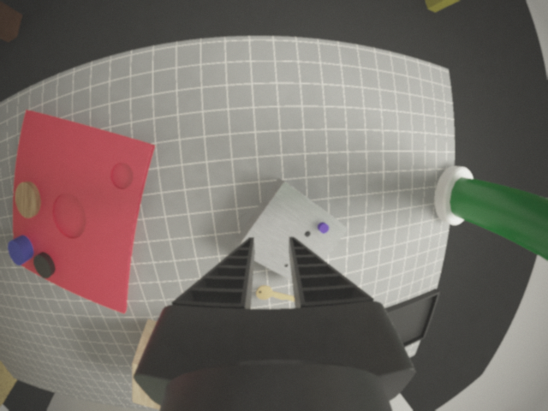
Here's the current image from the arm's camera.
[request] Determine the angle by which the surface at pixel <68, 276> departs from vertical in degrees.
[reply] 90
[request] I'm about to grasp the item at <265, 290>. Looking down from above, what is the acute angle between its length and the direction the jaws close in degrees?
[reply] 15
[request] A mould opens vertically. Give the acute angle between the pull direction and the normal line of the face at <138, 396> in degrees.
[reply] 0
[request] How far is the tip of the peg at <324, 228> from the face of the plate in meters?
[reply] 0.006
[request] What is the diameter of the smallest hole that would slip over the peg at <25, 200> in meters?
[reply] 0.043
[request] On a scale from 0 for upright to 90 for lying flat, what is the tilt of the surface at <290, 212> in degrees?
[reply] 90
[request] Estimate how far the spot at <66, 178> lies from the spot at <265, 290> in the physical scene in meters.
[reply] 0.263
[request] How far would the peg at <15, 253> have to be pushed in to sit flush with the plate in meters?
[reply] 0.023
